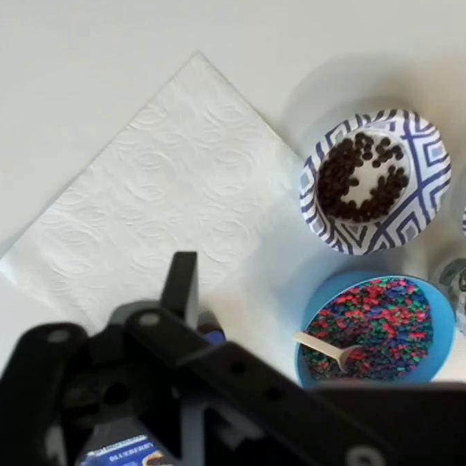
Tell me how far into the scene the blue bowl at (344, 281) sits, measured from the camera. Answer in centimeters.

approximately 51.4 centimeters

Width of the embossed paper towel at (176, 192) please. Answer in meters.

approximately 0.178 meters

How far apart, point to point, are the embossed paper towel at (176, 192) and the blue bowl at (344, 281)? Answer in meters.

approximately 0.193 meters

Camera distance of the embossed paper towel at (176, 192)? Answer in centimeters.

approximately 48.2 centimeters

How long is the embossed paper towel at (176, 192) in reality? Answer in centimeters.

approximately 27.5 centimeters

